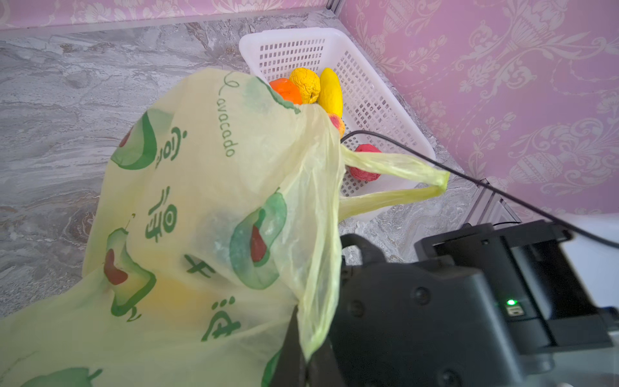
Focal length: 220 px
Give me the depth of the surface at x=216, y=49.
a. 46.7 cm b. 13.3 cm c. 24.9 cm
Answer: a
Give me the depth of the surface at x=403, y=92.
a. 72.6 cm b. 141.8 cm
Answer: a
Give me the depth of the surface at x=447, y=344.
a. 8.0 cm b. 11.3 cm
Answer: a
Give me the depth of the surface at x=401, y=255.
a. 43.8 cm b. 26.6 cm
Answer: a
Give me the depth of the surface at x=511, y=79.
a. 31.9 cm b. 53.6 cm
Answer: b
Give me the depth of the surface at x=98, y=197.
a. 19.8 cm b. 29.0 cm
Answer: b
